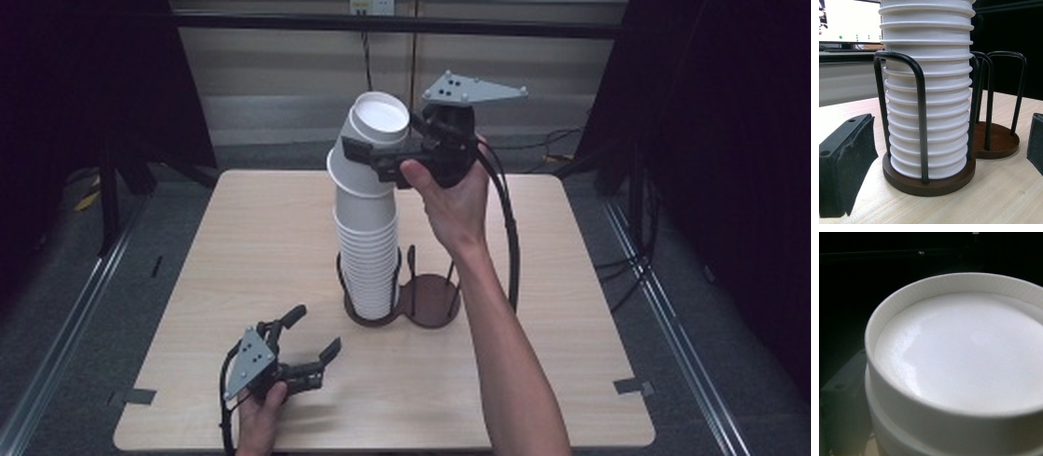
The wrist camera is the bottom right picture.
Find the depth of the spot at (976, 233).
121 cm
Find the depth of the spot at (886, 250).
109 cm
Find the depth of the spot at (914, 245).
114 cm
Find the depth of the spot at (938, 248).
119 cm
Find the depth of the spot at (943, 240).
119 cm
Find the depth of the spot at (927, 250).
117 cm
